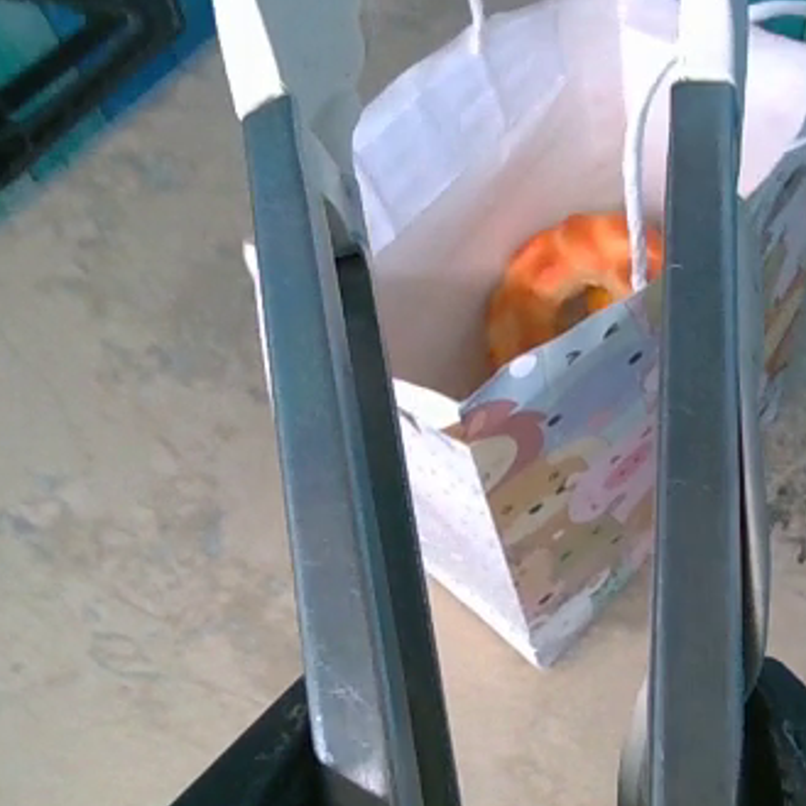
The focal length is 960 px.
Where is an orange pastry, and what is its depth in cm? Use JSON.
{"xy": [569, 270], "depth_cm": 46.4}
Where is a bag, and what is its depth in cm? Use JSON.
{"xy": [525, 123], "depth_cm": 43.0}
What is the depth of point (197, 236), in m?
0.701
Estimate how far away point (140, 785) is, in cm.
50.6
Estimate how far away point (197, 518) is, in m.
0.583
